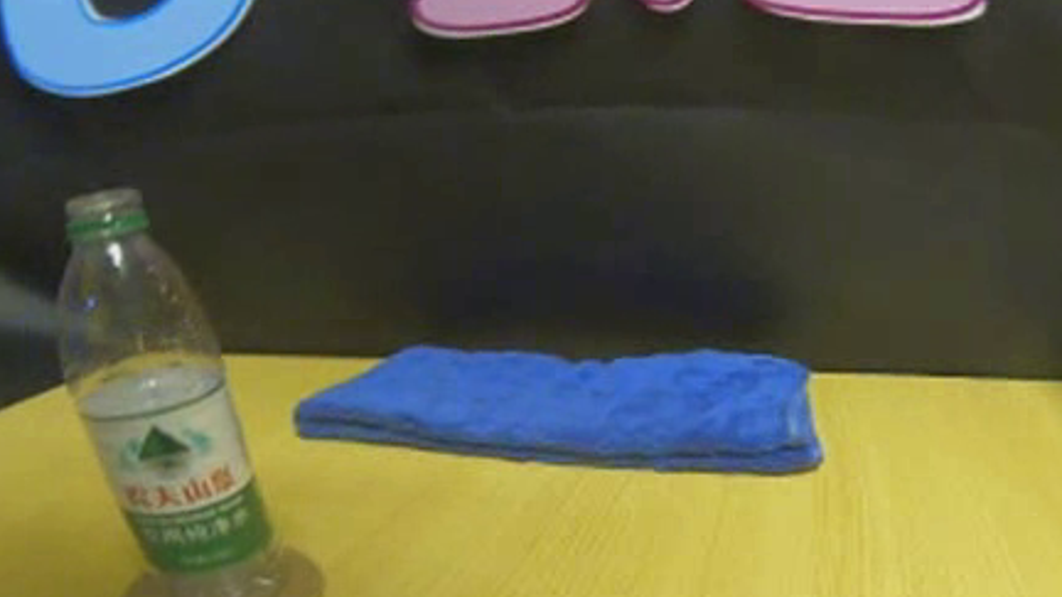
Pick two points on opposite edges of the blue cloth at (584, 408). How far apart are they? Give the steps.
Actual span ~ 36.1 cm
Opposite edges: (303, 402), (810, 414)
Apparent span = sqrt((810 - 303)**2 + (414 - 402)**2) = 507 px
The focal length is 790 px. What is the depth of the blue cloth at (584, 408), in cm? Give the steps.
Distance = focal length * actual span / apparent span = 790 * 36.1 / 507 = 56.3 cm
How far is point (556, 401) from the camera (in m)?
0.562
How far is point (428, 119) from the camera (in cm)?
57.4
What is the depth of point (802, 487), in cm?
45.5
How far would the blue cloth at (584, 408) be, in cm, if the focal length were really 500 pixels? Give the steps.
Distance = focal length * actual span / apparent span = 500 * 36.1 / 507 = 35.6 cm
